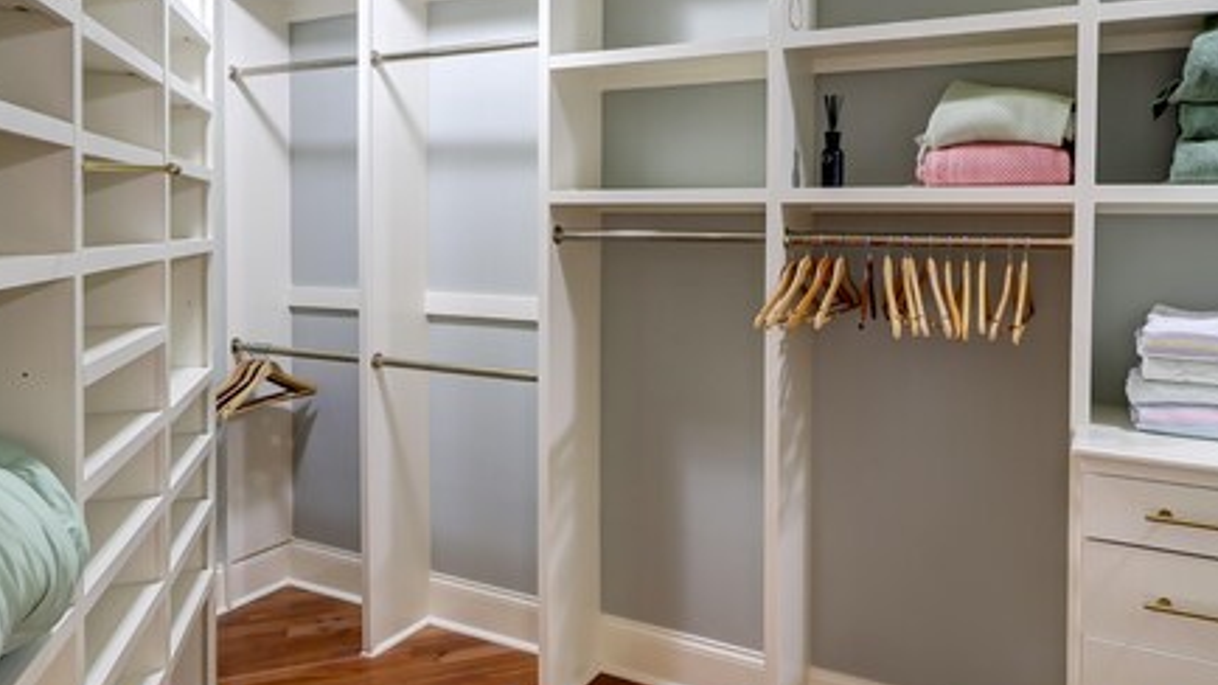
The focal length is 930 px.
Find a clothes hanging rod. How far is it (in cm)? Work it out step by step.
Position in the image: (921, 240)
Opposite edges: (787, 240), (1070, 242)
Apparent size = √((1070 - 787)² + (242 - 240)²) = 283 px
Actual size ≈ 58.7 cm
Distance from the camera = focal length · actual size / apparent size = 930 · 58.7 / 283 = 192.9 cm
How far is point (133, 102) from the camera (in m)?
1.765
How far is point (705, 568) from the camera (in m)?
2.366
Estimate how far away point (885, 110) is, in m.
2.123
